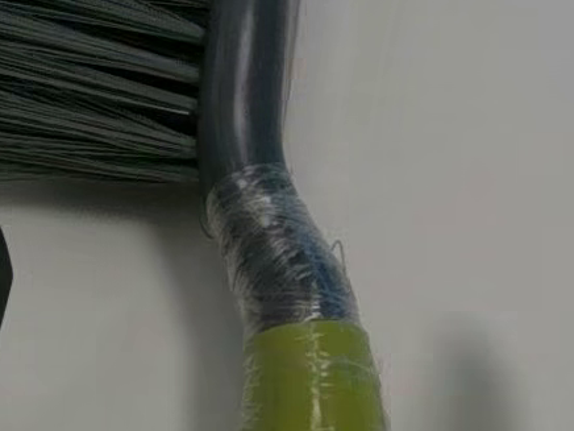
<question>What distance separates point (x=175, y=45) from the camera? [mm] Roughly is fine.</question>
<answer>173</answer>
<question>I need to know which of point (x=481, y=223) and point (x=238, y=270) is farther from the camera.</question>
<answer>point (x=481, y=223)</answer>
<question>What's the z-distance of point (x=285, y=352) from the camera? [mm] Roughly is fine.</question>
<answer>132</answer>
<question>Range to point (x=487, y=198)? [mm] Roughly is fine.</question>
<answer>188</answer>
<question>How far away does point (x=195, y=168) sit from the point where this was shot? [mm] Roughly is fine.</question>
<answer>170</answer>
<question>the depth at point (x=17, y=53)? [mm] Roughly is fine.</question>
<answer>170</answer>
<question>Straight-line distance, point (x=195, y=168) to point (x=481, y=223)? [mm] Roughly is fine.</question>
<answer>63</answer>
